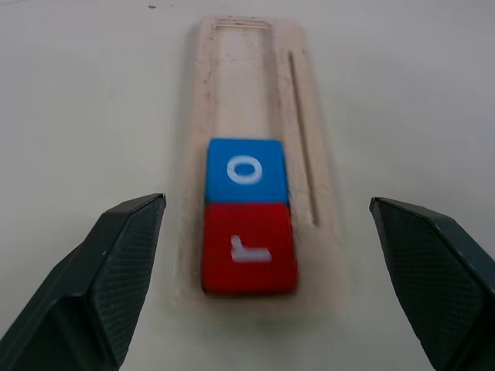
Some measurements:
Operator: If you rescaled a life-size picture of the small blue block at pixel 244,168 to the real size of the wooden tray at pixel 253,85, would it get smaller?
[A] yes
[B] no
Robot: B
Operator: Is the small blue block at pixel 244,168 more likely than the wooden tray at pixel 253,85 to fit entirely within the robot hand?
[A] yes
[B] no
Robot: A
